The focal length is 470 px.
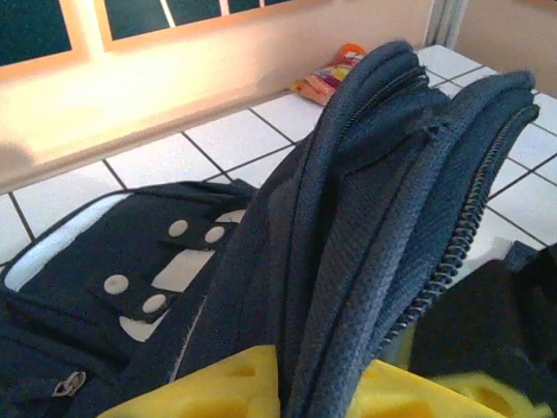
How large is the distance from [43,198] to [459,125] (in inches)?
19.33

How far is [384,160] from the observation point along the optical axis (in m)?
0.08

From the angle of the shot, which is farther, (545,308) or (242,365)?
(545,308)

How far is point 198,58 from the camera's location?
58.1 cm

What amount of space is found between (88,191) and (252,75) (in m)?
0.28

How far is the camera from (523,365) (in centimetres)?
12.2

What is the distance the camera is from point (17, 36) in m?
0.45

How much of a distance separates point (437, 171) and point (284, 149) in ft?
1.63

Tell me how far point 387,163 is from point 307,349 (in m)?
0.03

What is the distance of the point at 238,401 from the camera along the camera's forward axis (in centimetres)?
7.0

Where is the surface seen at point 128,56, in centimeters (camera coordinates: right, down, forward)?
(-16.8, -17.2, 52.6)

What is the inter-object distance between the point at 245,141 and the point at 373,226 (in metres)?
0.51

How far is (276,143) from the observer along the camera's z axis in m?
0.57

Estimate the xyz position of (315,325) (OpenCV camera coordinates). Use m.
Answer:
(0.005, 0.016, 0.065)

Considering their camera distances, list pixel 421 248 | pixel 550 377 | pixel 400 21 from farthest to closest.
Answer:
1. pixel 400 21
2. pixel 550 377
3. pixel 421 248

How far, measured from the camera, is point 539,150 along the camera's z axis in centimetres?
58.1

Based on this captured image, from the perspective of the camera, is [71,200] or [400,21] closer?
[71,200]

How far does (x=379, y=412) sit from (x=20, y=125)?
527mm

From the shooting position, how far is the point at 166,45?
1.790 ft

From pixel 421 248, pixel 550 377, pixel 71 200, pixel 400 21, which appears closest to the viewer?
pixel 421 248

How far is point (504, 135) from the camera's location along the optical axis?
0.07 m

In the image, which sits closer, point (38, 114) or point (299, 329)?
point (299, 329)

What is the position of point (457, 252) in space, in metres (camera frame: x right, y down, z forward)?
(0.025, 0.006, 0.066)
